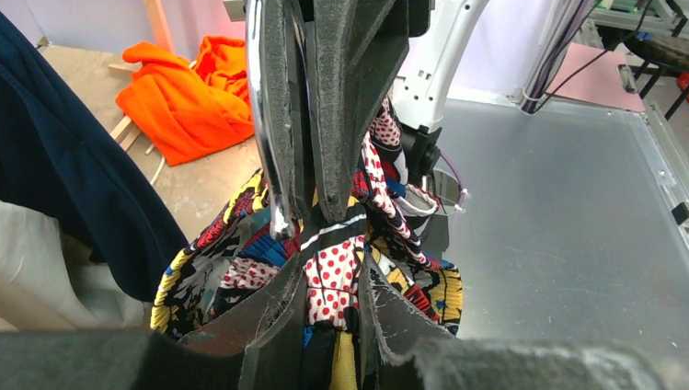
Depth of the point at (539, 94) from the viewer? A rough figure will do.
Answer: ~76 centimetres
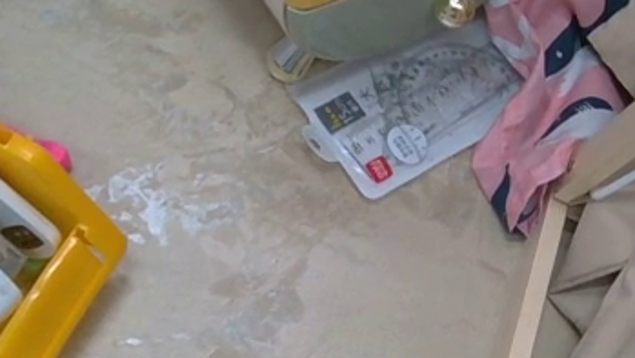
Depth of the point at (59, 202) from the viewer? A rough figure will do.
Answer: ~33 centimetres
